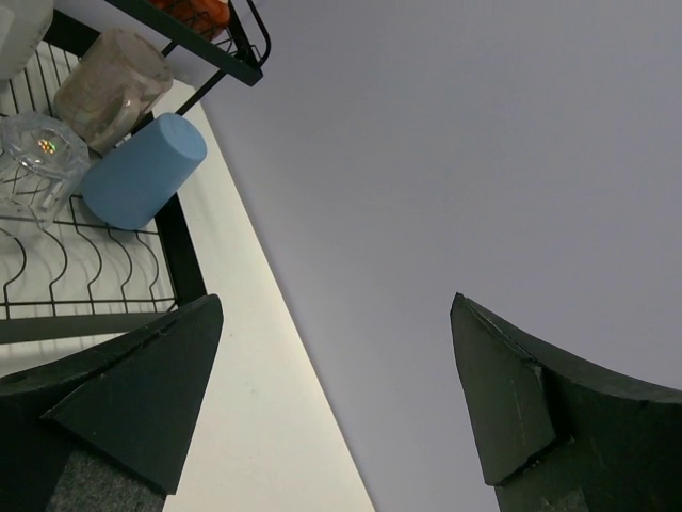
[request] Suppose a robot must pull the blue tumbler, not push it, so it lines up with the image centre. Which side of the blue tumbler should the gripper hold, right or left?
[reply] right
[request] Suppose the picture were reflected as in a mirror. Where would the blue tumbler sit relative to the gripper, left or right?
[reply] right
